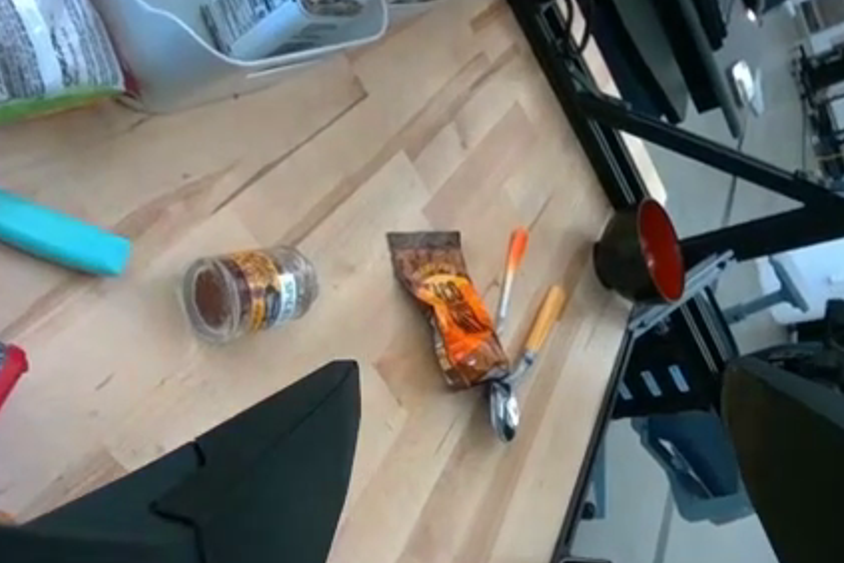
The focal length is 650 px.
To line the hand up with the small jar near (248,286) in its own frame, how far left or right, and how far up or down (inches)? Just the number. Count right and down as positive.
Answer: -4.8, 2.1
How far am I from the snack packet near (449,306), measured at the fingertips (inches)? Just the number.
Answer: 13.8
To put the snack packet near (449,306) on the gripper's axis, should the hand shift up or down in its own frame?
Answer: down
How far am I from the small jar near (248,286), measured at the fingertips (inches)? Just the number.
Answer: 9.0
